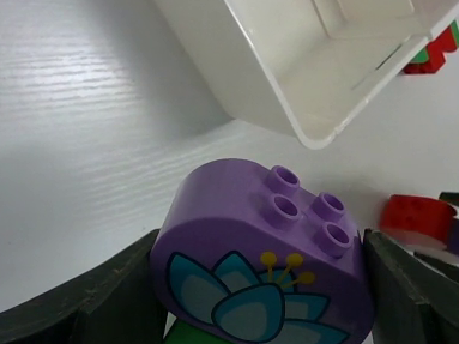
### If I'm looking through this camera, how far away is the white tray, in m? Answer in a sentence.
The image puts the white tray at a depth of 0.336 meters.

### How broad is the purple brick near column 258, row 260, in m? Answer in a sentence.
The purple brick near column 258, row 260 measures 0.057 meters across.

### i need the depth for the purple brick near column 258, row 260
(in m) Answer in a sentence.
The purple brick near column 258, row 260 appears at a camera distance of 0.115 meters.

